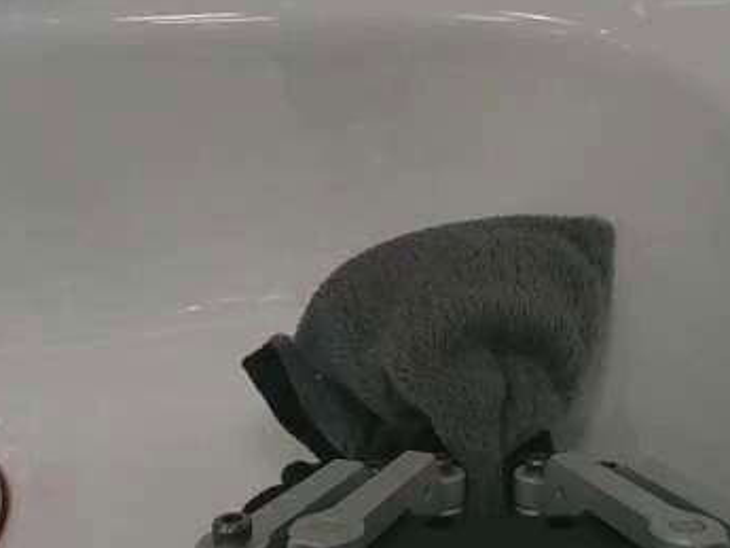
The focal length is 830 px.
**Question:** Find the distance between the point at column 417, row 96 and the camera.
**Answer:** Approx. 23.7 centimeters.

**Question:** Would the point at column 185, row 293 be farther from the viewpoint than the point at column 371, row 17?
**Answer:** Yes.

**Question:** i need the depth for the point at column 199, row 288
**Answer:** Approx. 29.2 centimeters.

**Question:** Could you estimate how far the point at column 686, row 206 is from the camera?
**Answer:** Approx. 18.8 centimeters.

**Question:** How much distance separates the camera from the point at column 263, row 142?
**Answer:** Approx. 25.6 centimeters.

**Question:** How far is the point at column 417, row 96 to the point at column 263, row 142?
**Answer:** Approx. 5.1 centimeters.

